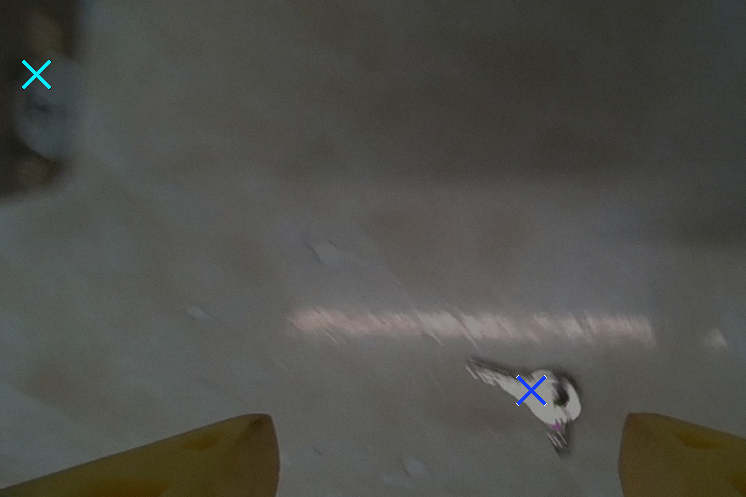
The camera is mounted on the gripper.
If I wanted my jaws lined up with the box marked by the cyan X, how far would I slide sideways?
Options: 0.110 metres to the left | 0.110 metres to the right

0.110 metres to the left

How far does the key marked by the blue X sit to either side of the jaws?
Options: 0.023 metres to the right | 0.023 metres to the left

0.023 metres to the right

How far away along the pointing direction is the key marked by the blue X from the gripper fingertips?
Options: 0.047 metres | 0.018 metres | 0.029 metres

0.047 metres

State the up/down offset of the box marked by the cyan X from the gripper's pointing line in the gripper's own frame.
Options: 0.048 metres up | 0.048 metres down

0.048 metres up

